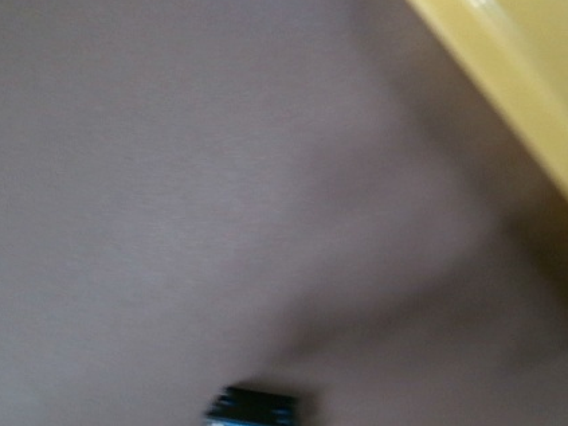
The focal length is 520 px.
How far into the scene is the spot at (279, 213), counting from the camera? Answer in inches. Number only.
8.3
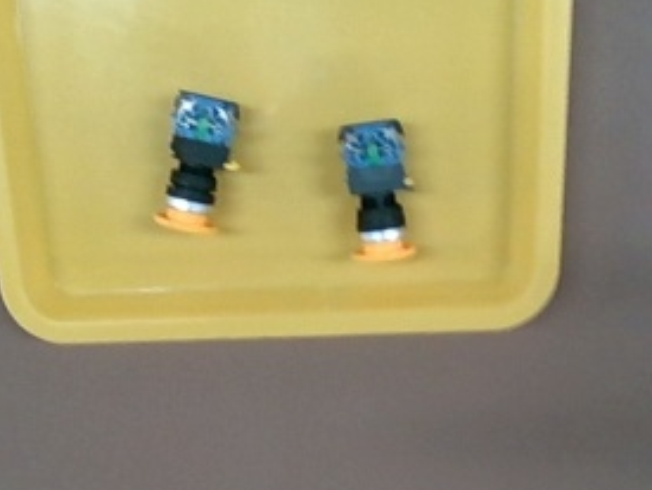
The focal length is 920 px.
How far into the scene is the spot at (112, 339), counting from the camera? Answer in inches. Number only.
22.1
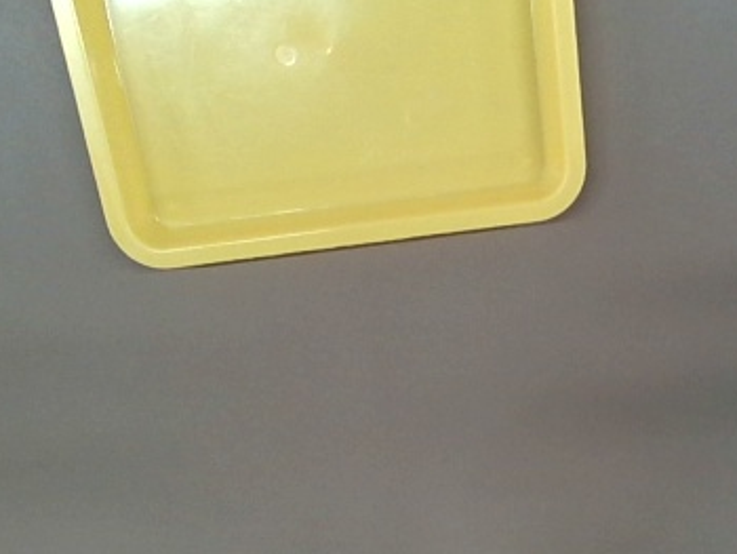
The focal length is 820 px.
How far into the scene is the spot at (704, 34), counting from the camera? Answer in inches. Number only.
21.8
